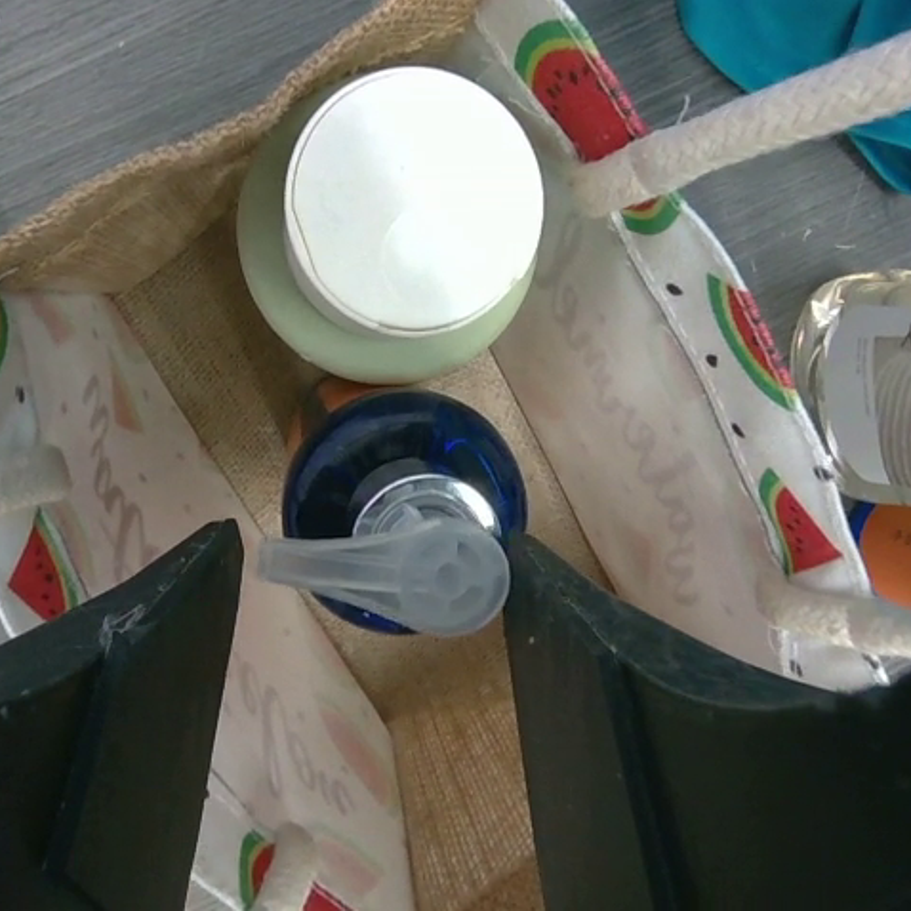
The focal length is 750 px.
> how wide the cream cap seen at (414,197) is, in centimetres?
My estimate is 4.6 centimetres.
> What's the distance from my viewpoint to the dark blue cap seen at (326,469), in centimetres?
Around 15.4 centimetres.
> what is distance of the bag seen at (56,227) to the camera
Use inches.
About 5.4 inches from the camera.
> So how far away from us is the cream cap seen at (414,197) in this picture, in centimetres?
Approximately 13.1 centimetres.
